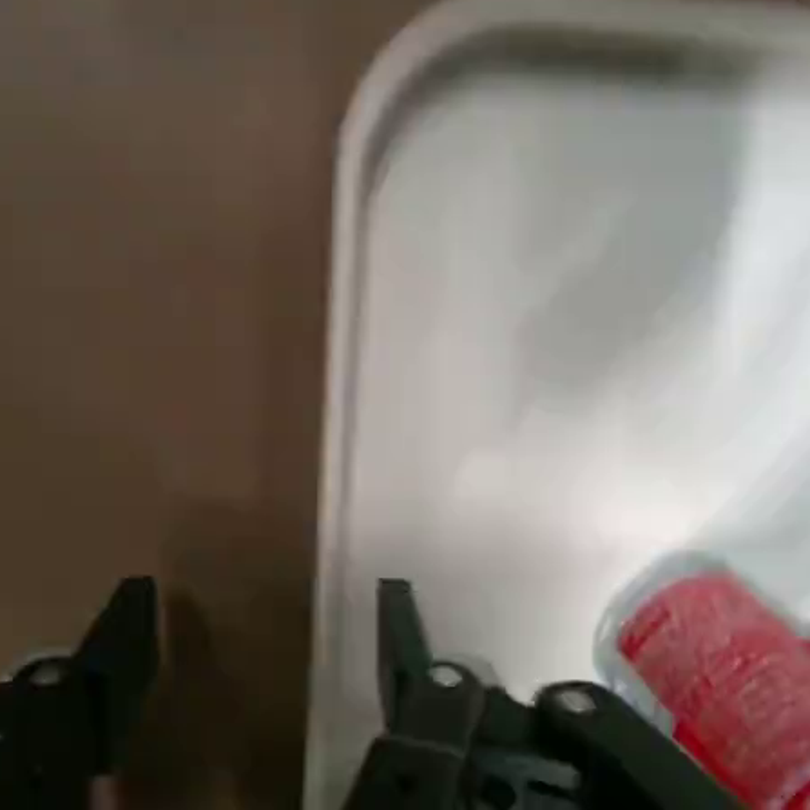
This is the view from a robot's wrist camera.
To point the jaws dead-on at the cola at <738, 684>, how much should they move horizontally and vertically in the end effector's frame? Move the gripper 4.4 in right and 0.9 in down.
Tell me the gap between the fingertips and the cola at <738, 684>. It's 4.6 in.
